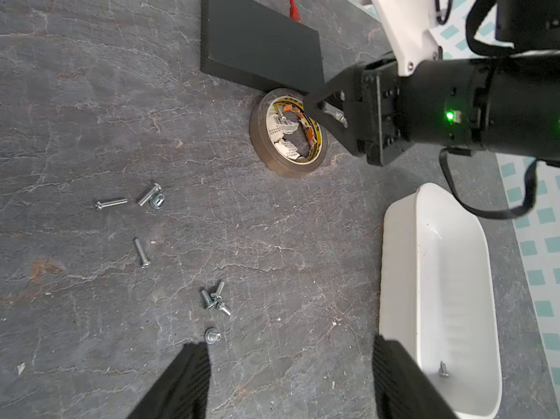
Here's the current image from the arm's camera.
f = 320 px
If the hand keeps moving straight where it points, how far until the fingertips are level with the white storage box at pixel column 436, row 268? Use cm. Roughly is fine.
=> About 30 cm along the axis.
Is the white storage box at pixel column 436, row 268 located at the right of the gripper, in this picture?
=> yes
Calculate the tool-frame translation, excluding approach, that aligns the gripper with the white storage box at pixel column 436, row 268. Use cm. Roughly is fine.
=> Shift 22 cm right and 23 cm down.
